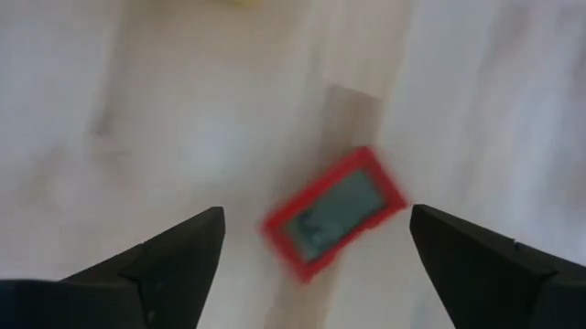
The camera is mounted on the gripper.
(1) How far would my fingertips travel in a straight line to get to the red block?
Solution: 4.0 centimeters
